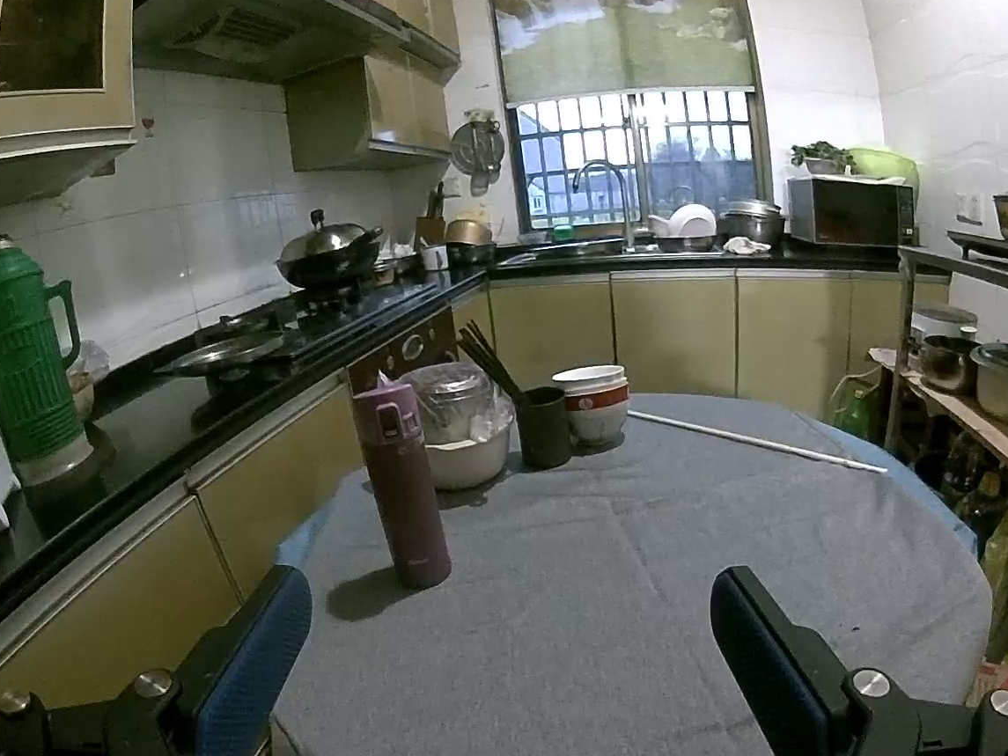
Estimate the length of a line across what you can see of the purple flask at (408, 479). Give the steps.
Physical size ≈ 6.3 cm
Opposite edges: (371, 488), (431, 475)
Size in the image = √((431 − 371)² + (488 − 475)²) = 61 px
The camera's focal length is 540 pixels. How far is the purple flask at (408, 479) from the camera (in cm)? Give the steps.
Depth = focal length × physical size ÷ size in the image = 540 × 6.3 ÷ 61 = 55.8 cm
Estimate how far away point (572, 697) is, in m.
0.411
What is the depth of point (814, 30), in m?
1.589
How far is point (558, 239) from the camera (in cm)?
225.7
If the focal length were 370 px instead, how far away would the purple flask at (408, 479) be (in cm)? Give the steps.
Depth = focal length × physical size ÷ size in the image = 370 × 6.3 ÷ 61 = 38.2 cm
